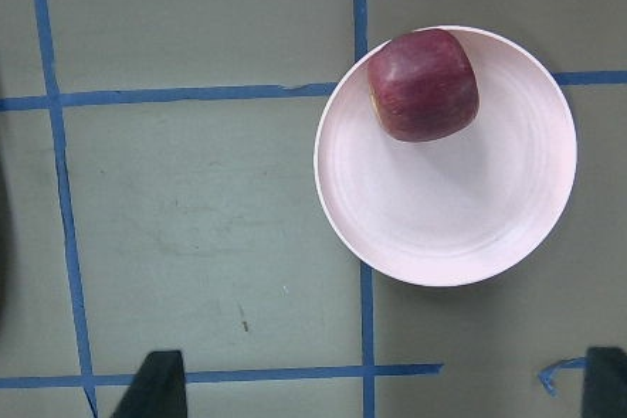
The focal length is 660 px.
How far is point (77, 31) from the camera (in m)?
0.505
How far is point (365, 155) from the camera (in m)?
0.519
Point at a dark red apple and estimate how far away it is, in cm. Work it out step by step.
Location: (423, 82)
Opposite edges: (409, 33), (435, 137)
Size in pixels = sqrt((435 - 409)**2 + (137 - 33)**2) = 107 px
Real size ~ 7.3 cm
Distance from the camera = focal length * real size / size in pixels = 660 * 7.3 / 107 = 45.0 cm
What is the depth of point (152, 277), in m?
0.547
